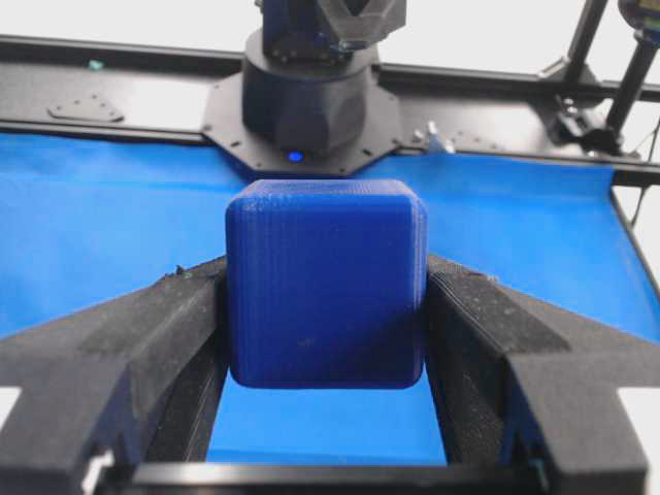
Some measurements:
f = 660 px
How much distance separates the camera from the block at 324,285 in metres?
0.136
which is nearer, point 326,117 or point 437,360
point 437,360
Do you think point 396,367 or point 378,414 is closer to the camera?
point 396,367
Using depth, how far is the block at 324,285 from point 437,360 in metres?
0.031
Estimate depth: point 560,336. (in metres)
0.099
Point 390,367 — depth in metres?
0.139
